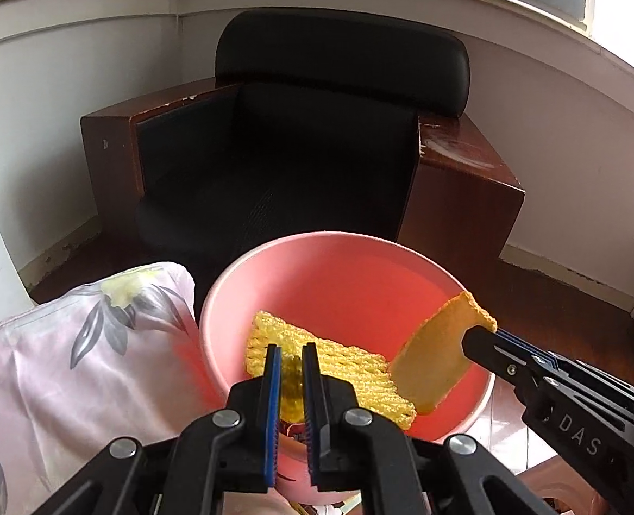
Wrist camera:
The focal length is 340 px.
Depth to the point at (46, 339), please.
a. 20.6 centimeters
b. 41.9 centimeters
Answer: a.
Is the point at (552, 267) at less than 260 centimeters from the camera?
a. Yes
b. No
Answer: a.
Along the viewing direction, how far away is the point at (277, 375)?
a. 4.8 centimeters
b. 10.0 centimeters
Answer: b.
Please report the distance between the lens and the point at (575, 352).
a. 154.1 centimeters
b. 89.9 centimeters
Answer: b.
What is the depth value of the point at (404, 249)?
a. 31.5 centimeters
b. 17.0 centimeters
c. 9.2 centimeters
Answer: a.
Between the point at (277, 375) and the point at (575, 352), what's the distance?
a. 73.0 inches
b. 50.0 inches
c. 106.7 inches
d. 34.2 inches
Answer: b.
